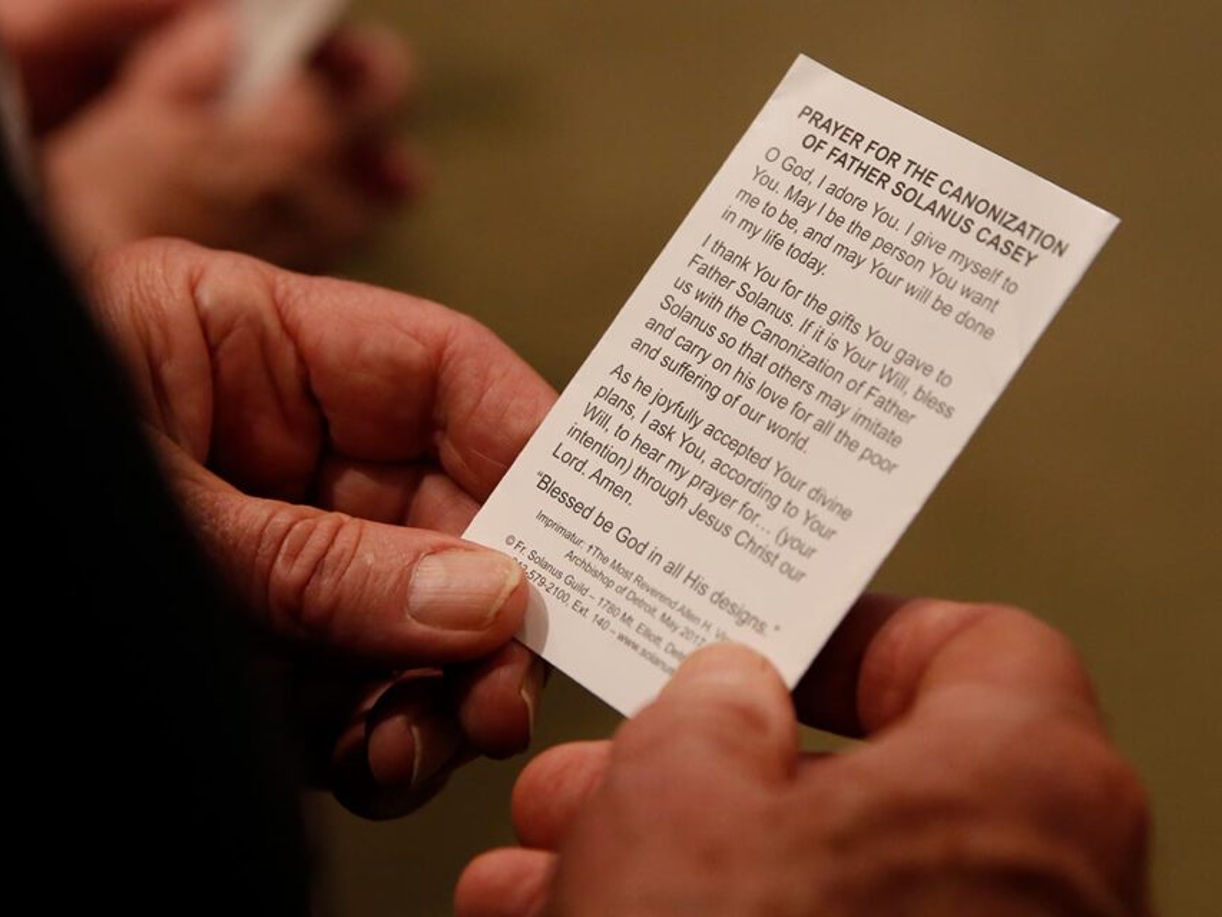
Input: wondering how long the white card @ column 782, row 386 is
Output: 11.0 centimeters
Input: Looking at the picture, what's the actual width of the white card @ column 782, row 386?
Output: 5.9 centimeters
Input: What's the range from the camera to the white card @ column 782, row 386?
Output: 31.7 centimeters
